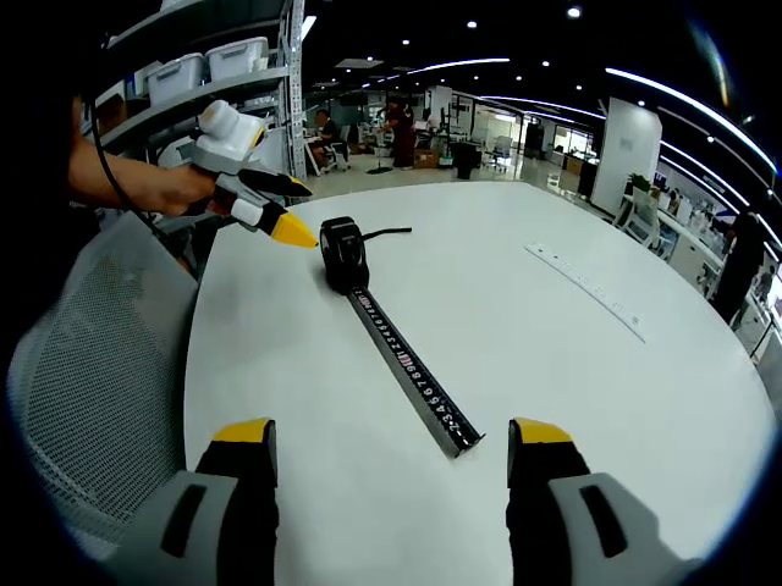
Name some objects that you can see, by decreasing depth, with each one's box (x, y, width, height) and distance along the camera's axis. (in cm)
white office chair: [486, 137, 26, 35], 464.2 cm
cardboard box: [413, 149, 26, 19], 420.7 cm
white office chair: [324, 142, 27, 30], 378.2 cm
white ruler: [525, 243, 120, 100], 35.2 cm
black tape measure: [320, 216, 163, 242], 29.5 cm

